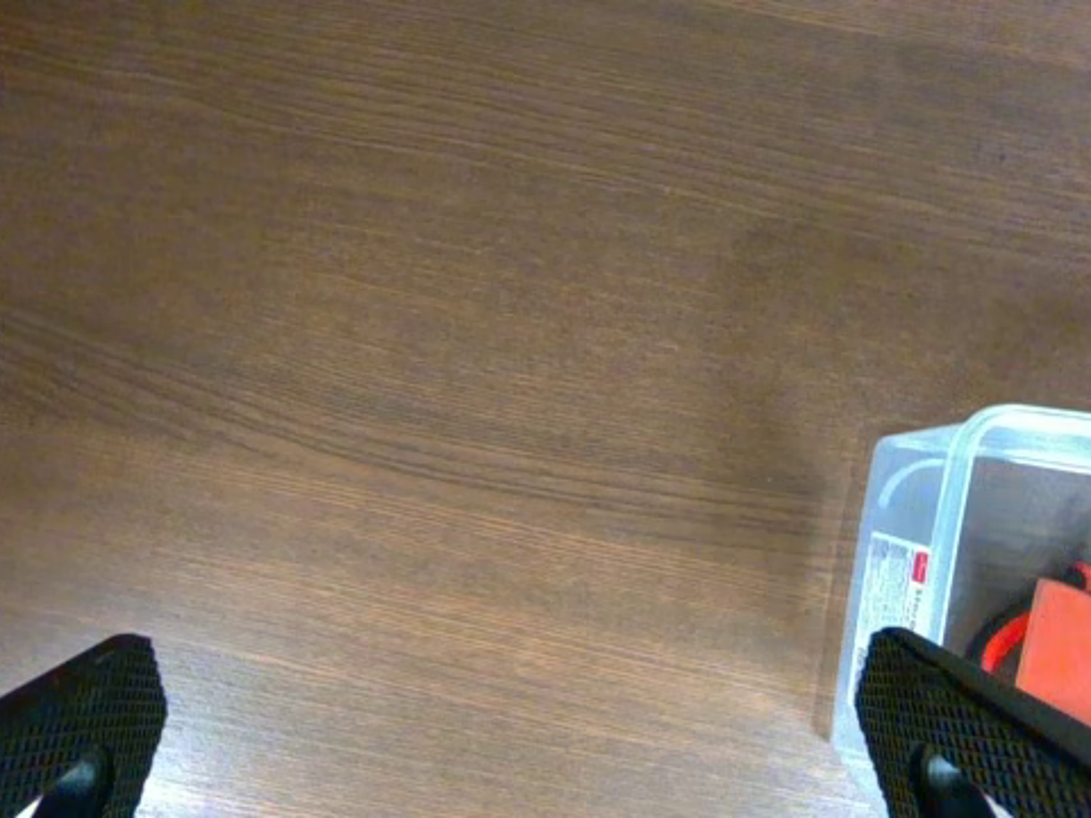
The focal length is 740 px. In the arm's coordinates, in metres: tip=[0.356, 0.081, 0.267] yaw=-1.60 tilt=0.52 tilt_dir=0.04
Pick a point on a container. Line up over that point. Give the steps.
Container: at (1001, 489)
Going straight down, the gripper lands at: (535, 512)
Offset right in the picture ≈ 0.232 m
Offset up in the picture ≈ 0.014 m
Picture right, in the arm's axes = (cos(yaw), sin(yaw)) = (cos(-1.60), sin(-1.60)) = (-0.029, -1.000)
Picture up, in the arm's axes = (-sin(yaw), cos(yaw)) = (1.000, -0.029)
Move = offset right · picture right + offset up · picture up = 0.232 · (-0.029, -1.000) + 0.014 · (1.000, -0.029) = (0.007, -0.232) m
Goal = tip + move = (0.356, 0.081) + (0.007, -0.232) = (0.363, -0.151) m
Distance to move = √(0.007² + (-0.232)²) = 0.232 m
Lined up before the move (within 0.02 m)? 0.232 ≥ 0.02, so no
